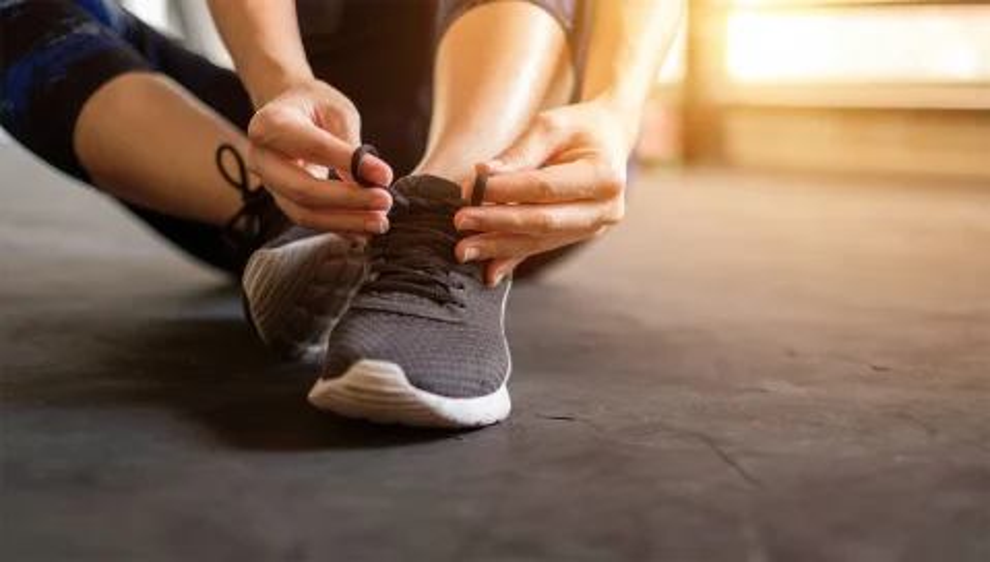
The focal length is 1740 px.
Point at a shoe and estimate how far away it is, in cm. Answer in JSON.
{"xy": [420, 325], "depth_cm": 92.6}
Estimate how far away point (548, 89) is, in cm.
104.5
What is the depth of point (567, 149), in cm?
96.8
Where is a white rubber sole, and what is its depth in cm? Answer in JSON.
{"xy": [404, 399], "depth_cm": 89.1}
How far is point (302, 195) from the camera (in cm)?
95.1
